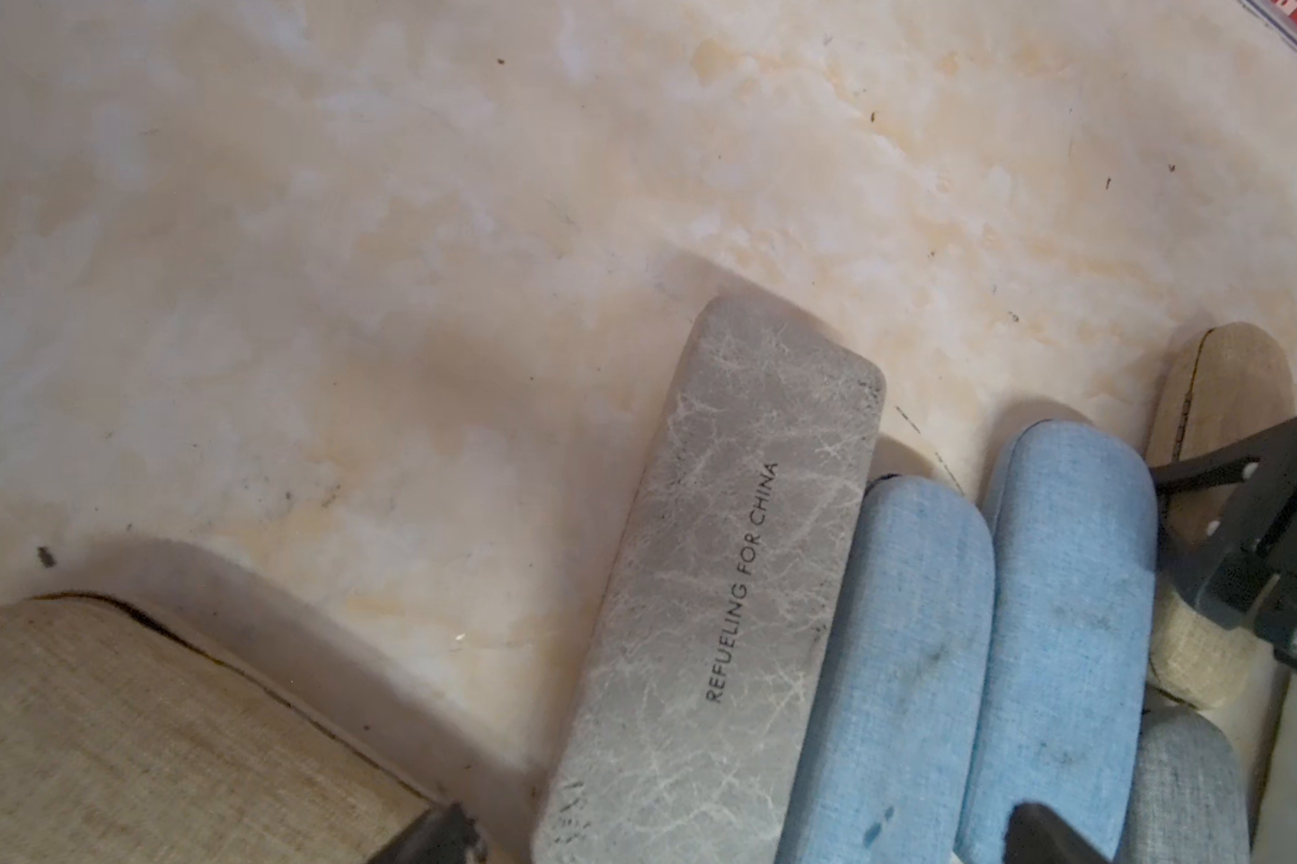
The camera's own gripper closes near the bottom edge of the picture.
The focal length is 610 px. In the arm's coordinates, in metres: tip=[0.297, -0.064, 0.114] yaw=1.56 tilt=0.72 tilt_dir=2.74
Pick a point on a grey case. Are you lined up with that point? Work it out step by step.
Grey case: at (660, 825)
Spot straight below the gripper: (645, 752)
Offset right in the image ≈ 0.005 m
Offset up in the image ≈ -0.017 m
Image right, in the arm's axes = (cos(yaw), sin(yaw)) = (cos(1.56), sin(1.56)) = (0.011, 1.000)
Image up, in the arm's axes = (-sin(yaw), cos(yaw)) = (-1.000, 0.011)
Move = offset right × image right + offset up × image up = 0.005 × (0.011, 1.000) + (-0.017) × (-1.000, 0.011) = (0.017, 0.005) m
New position = tip + move = (0.297, -0.064) + (0.017, 0.005) = (0.314, -0.059) m
Distance to move = √(0.017² + 0.005²) = 0.018 m
Lined up (within 0.02 m)? 0.018 < 0.02, so yes
